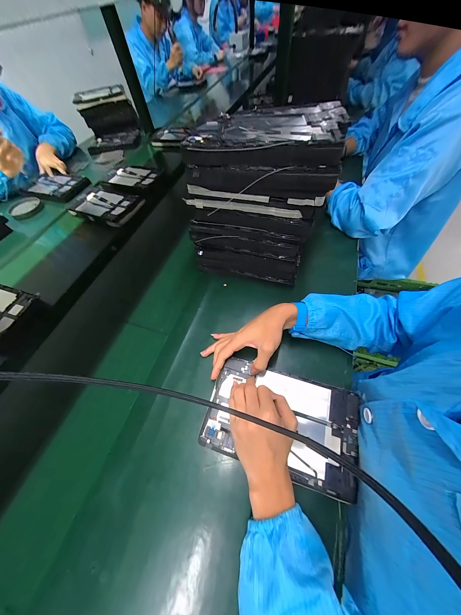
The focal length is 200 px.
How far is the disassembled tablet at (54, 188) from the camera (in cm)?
80.4
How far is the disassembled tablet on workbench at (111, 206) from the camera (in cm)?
74.1
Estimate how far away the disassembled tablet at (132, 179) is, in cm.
81.5
